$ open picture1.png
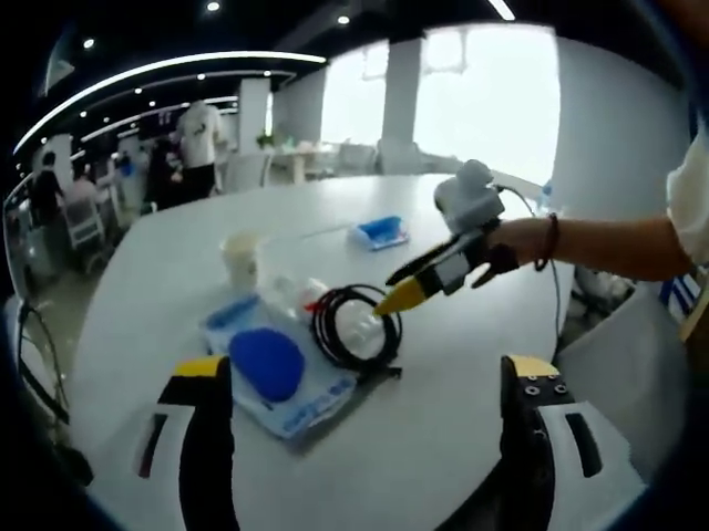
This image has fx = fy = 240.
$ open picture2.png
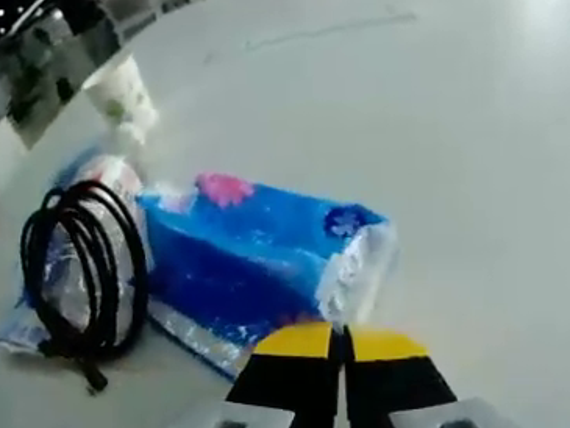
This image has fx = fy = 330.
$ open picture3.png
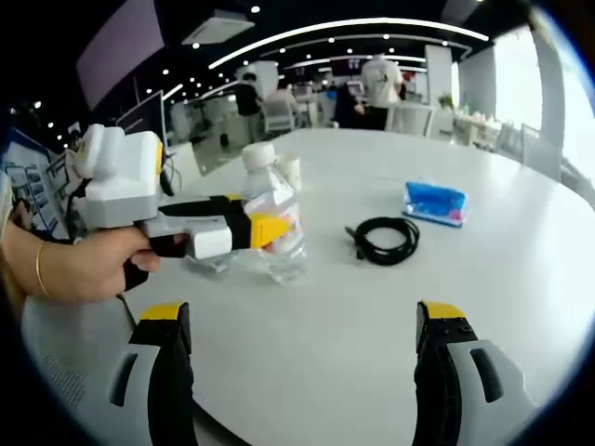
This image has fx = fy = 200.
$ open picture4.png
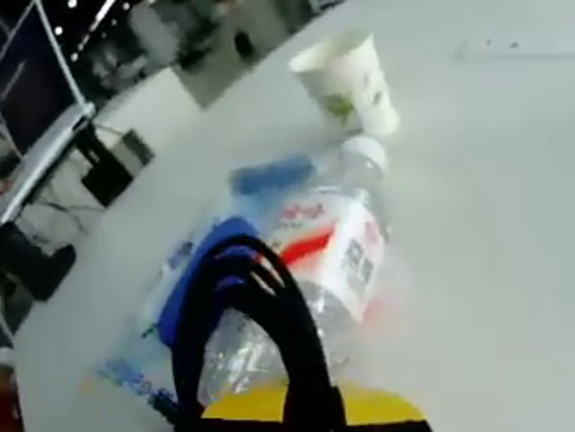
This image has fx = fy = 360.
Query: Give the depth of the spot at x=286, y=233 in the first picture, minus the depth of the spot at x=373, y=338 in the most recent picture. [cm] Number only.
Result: 39.1
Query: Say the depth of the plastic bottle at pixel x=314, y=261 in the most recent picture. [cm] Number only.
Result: 14.9
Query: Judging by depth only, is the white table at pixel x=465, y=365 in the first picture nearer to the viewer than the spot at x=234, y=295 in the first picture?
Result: Yes
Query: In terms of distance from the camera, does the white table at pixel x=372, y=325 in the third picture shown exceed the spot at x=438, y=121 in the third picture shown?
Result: No
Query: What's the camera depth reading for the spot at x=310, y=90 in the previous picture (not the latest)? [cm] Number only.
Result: 288.4
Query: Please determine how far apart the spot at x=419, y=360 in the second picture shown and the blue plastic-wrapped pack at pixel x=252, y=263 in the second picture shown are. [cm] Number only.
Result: 7.0
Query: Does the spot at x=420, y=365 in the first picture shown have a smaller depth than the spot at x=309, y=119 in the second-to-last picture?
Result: Yes
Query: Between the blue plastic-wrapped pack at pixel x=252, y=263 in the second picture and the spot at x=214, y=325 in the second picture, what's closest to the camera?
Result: blue plastic-wrapped pack at pixel x=252, y=263 in the second picture
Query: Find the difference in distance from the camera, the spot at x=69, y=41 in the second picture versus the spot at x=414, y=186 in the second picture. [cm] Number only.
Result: 291.5
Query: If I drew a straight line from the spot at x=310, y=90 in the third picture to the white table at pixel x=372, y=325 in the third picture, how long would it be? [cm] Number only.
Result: 357.3
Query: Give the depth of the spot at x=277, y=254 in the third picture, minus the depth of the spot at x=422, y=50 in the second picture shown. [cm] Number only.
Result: -4.6
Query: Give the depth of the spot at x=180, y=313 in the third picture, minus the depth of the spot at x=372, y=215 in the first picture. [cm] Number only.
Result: -64.0
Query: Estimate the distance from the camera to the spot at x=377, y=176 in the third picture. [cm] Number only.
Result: 47.6
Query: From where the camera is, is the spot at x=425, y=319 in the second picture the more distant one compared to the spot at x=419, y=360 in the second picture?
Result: Yes
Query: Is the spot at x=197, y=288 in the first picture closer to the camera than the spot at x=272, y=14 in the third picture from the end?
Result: Yes
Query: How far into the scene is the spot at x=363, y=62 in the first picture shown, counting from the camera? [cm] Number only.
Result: 282.1
